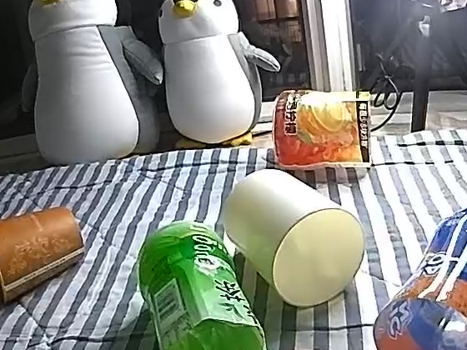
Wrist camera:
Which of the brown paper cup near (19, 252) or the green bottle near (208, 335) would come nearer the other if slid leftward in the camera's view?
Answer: The green bottle.
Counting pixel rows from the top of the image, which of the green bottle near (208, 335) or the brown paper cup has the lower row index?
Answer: The brown paper cup.
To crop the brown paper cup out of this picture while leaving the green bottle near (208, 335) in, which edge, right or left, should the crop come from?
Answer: Left.
